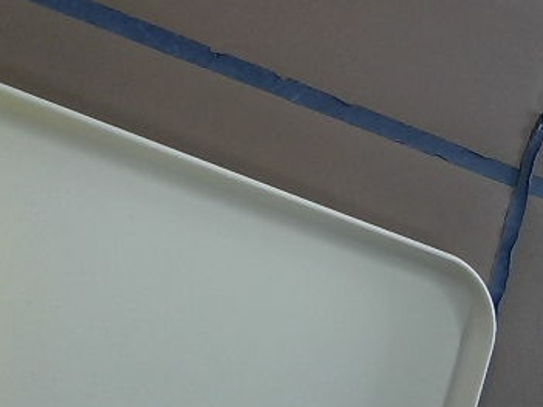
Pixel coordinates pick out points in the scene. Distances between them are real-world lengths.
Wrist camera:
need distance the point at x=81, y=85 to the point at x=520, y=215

About 21.7 cm apart.

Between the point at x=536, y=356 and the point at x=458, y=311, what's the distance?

That's roughly 5.1 cm.

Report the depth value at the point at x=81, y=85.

It's 30.9 cm away.

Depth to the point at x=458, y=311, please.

Roughly 34.2 cm.

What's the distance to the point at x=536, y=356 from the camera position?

Roughly 35.4 cm.

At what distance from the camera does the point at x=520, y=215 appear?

Roughly 35.4 cm from the viewpoint.

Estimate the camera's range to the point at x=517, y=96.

35.5 cm from the camera.

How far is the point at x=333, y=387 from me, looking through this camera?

The point at x=333, y=387 sits about 32.9 cm away.

